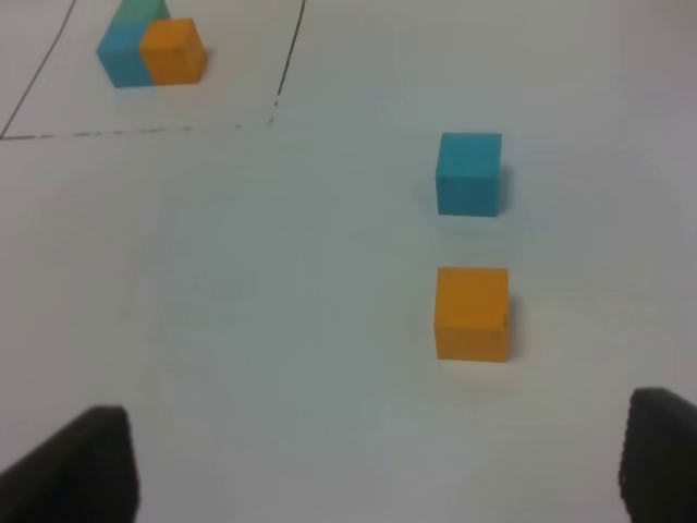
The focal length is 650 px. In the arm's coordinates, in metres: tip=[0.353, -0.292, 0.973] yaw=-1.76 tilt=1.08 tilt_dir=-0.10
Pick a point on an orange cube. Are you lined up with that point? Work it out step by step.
Orange cube: at (473, 314)
Where the gripper would land if lowered vertically: below the picture
Offset right in the picture ≈ 0.034 m
Offset up in the picture ≈ 0.150 m
Picture right, in the arm's axes = (cos(yaw), sin(yaw)) = (cos(-1.76), sin(-1.76)) = (-0.188, -0.982)
Picture up, in the arm's axes = (-sin(yaw), cos(yaw)) = (0.982, -0.188)
Move = offset right × picture right + offset up × picture up = 0.034 × (-0.188, -0.982) + 0.150 × (0.982, -0.188) = (0.141, -0.062) m
New position = tip + move = (0.353, -0.292) + (0.141, -0.062) = (0.494, -0.354) m
Length of the move = √(0.141² + (-0.062)²) = 0.154 m
Lined up (within 0.02 m)? 0.154 ≥ 0.02, so no
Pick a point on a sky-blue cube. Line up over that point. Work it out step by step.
Sky-blue cube: at (471, 174)
Where the gripper would land if lowered vertically: below the picture
Offset right in the picture ≈ 0.046 m
Offset up in the picture ≈ 0.249 m
Picture right, in the arm's axes = (cos(yaw), sin(yaw)) = (cos(-1.76), sin(-1.76)) = (-0.188, -0.982)
Picture up, in the arm's axes = (-sin(yaw), cos(yaw)) = (0.982, -0.188)
Move = offset right × picture right + offset up × picture up = 0.046 × (-0.188, -0.982) + 0.249 × (0.982, -0.188) = (0.236, -0.092) m
New position = tip + move = (0.353, -0.292) + (0.236, -0.092) = (0.589, -0.384) m
Length of the move = √(0.236² + (-0.092)²) = 0.253 m
Lined up to begin with (within 0.02 m)? 0.253 ≥ 0.02, so no
